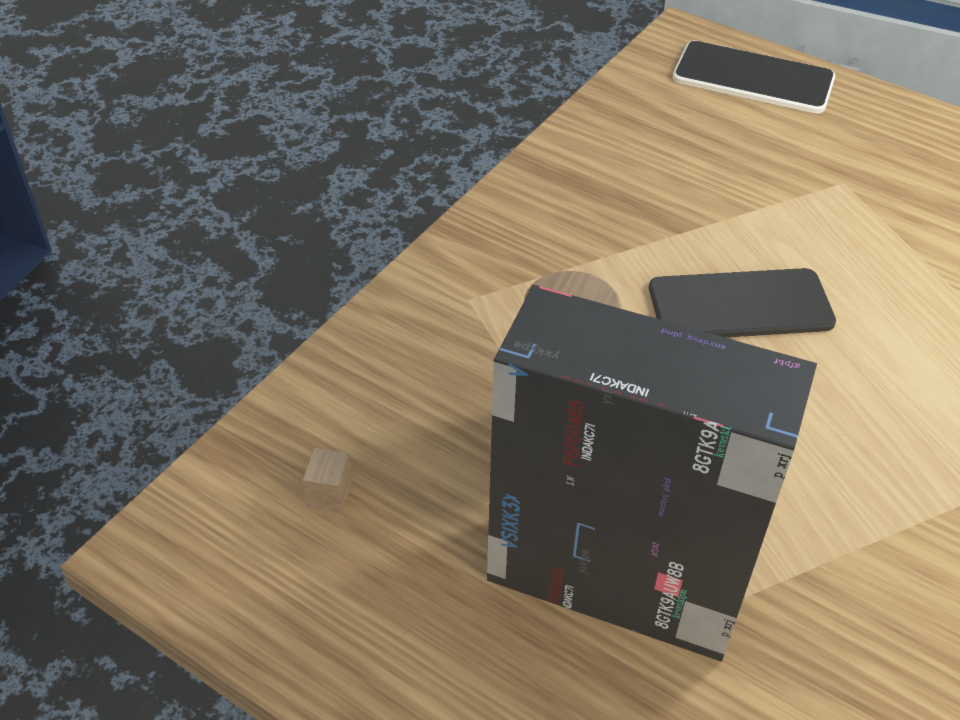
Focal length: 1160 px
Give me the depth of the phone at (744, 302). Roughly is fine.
around 0.93 m

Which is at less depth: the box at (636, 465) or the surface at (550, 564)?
the box at (636, 465)

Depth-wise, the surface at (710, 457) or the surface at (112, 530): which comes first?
the surface at (710, 457)

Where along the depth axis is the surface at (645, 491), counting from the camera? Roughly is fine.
around 0.63 m

